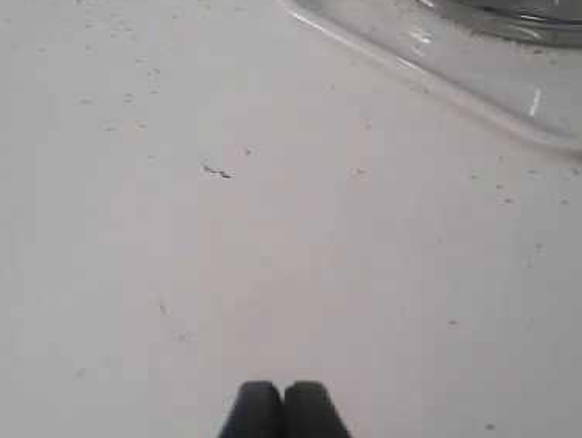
<question>4.9 inches — is the point at (x=490, y=379) closer than that to the camera? Yes or no?</question>
<answer>no</answer>
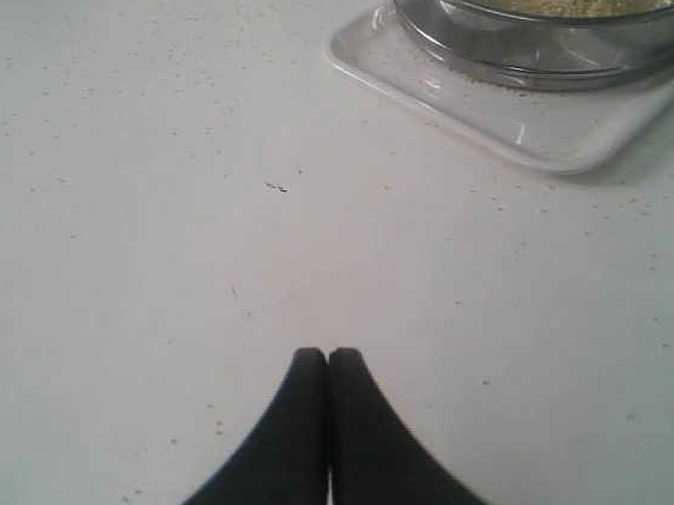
<question>7 inches — is the point at (x=182, y=97) closer than that to the camera? Yes or no?</question>
<answer>no</answer>
